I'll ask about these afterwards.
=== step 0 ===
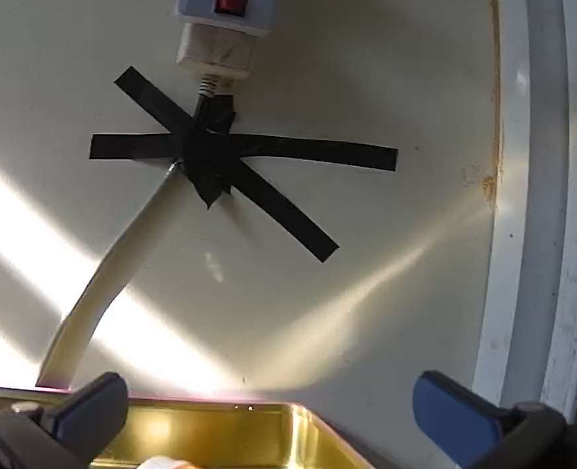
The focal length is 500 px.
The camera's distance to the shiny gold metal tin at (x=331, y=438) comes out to 12.2 inches.
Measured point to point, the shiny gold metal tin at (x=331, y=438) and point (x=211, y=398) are 3.9 inches apart.
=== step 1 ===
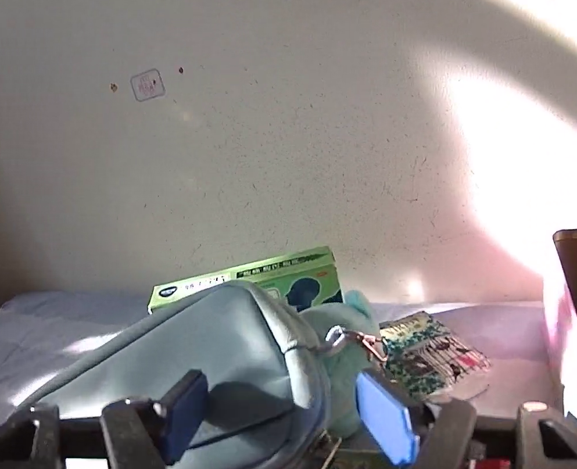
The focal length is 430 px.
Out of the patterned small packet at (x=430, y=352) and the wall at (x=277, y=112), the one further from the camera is the wall.
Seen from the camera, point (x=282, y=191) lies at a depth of 13.3 inches.
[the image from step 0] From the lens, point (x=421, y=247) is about 15.6 inches away.
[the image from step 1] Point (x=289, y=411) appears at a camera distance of 5.1 inches.
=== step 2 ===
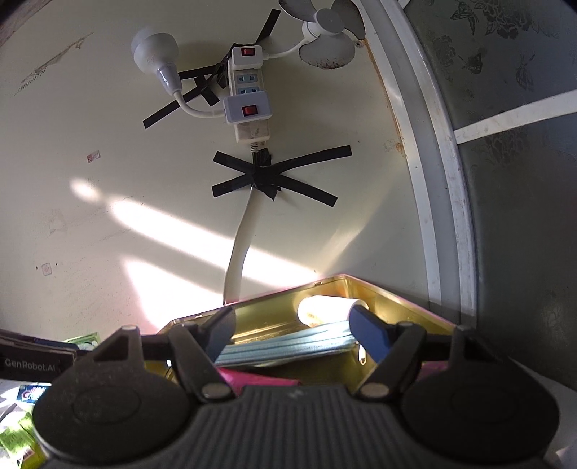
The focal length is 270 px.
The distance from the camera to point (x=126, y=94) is 14.2 inches.
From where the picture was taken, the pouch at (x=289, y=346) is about 9.6 inches away.
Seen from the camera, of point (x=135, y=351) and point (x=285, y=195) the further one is point (x=285, y=195).
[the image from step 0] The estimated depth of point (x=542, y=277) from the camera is 14.7 inches.
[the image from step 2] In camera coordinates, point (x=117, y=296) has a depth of 15.8 inches.
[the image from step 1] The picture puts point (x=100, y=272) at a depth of 19.0 inches.
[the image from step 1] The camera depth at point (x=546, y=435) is 2.8 inches.
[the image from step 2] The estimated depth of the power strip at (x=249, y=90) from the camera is 13.9 inches.
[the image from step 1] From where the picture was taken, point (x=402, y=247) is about 12.6 inches away.
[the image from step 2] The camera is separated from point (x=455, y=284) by 16.5 inches.
